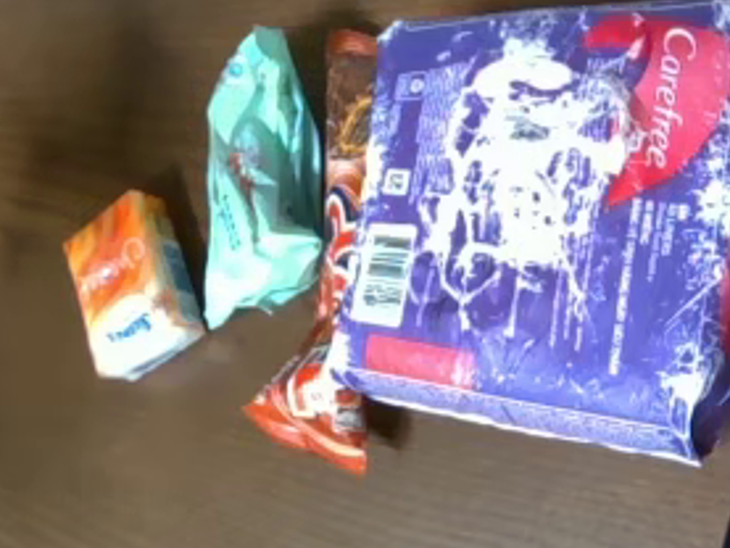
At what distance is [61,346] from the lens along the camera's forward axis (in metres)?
0.427

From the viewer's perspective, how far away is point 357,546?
0.326 meters

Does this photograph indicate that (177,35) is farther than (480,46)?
Yes

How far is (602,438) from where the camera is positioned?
9.93 inches

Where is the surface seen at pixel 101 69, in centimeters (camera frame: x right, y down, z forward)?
(-14.3, -11.1, 45.2)

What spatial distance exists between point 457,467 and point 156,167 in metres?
0.211

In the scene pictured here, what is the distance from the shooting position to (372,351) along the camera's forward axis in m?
0.276

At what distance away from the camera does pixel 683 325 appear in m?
0.233

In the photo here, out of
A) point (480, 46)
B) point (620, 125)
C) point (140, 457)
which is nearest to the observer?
point (620, 125)

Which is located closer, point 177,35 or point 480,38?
point 480,38

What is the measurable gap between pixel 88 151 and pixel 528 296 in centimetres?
28.5

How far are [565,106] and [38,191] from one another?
31.6 centimetres

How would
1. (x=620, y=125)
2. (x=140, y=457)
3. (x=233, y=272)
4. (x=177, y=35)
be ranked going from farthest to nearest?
(x=177, y=35), (x=140, y=457), (x=233, y=272), (x=620, y=125)

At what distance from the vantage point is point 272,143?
0.347m

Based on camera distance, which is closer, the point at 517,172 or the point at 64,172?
the point at 517,172

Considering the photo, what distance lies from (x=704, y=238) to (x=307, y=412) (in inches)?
5.67

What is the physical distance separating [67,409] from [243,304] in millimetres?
137

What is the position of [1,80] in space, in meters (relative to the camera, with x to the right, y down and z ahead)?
(-0.220, -0.118, 0.497)

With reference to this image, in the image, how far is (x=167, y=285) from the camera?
14.38 inches

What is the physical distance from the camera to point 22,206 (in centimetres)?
46.4

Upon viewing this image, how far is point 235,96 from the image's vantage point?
0.344 metres

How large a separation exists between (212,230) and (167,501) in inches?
4.87

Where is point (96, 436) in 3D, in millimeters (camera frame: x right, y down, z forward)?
(-131, 79, 403)
